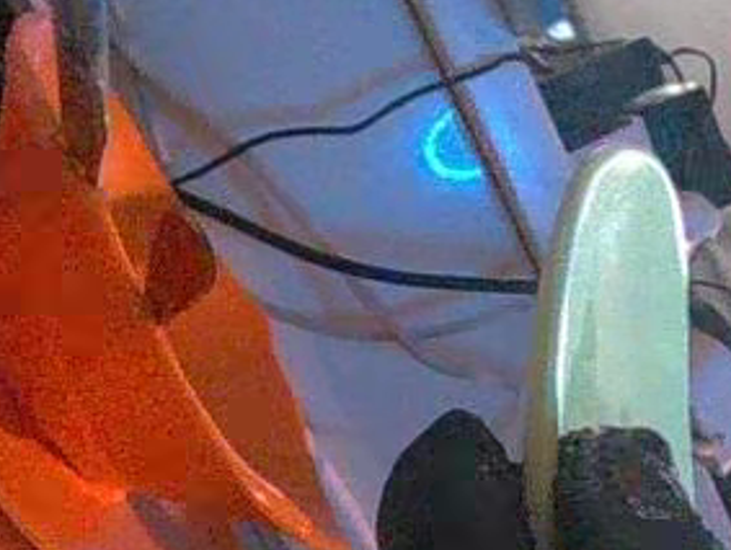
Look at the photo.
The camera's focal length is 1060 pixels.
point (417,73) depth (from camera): 0.537m
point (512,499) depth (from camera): 0.077m
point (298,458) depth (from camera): 0.378m
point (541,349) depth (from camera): 0.096m
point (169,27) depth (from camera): 0.524m
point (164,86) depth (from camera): 0.527m
